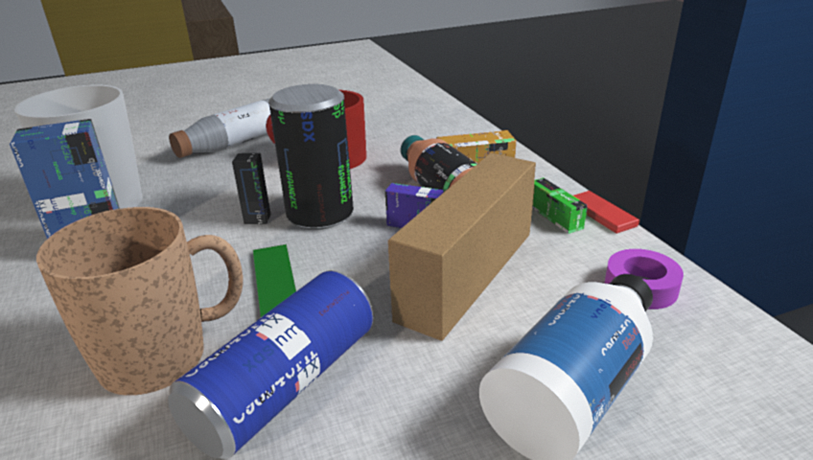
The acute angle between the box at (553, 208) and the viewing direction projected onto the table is 25°.
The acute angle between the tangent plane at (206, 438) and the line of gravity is 0°.
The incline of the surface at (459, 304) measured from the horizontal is 90°.
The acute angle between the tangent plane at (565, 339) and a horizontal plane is 1°.
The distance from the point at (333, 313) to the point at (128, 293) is 12.1 centimeters.
